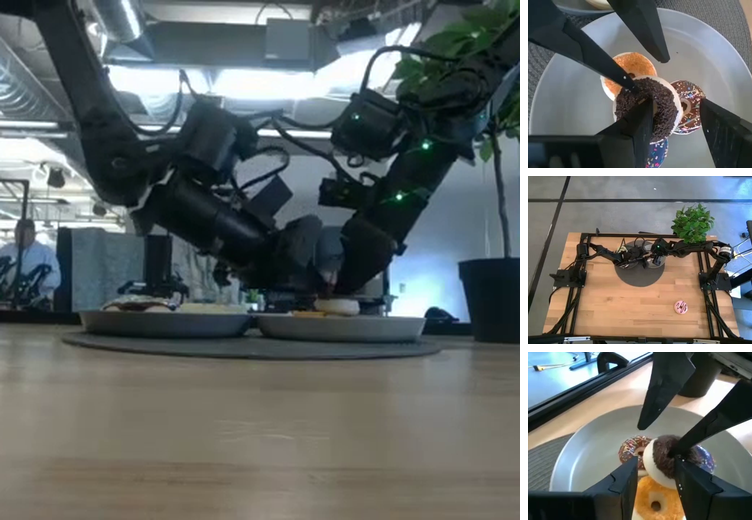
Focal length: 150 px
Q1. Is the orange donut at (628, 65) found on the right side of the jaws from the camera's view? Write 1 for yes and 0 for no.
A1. 0

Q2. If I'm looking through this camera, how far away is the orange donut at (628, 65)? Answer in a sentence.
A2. I'd say 0.125 meters.

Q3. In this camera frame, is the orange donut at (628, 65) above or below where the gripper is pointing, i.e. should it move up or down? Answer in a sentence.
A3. Nudge it up.

